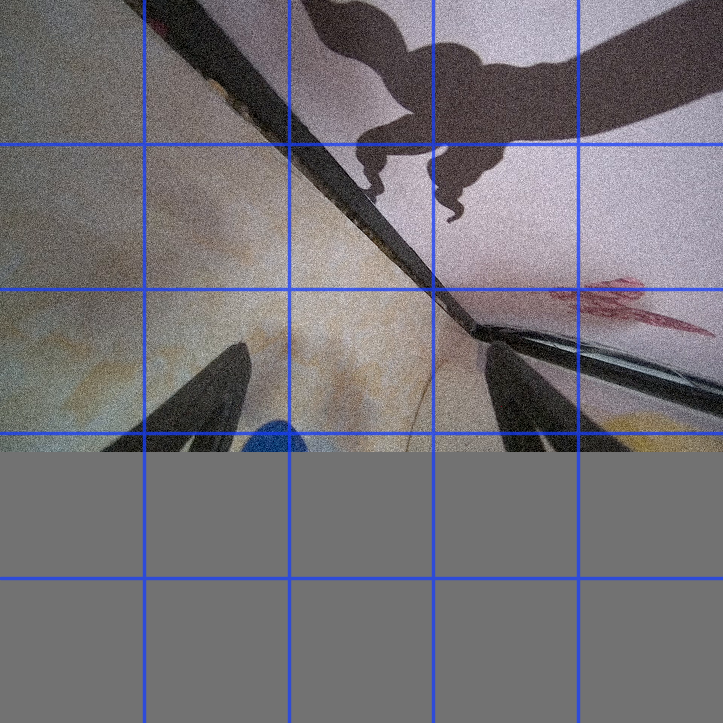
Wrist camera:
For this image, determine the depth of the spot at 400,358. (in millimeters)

286

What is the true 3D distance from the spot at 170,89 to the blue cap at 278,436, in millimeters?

161

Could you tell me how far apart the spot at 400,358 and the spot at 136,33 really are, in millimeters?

317

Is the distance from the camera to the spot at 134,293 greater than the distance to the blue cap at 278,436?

No.

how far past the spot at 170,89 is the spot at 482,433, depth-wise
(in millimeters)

172

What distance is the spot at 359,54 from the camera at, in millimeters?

139

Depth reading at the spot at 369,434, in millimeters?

241

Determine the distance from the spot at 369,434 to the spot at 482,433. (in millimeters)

139

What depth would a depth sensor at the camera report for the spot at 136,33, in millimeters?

102

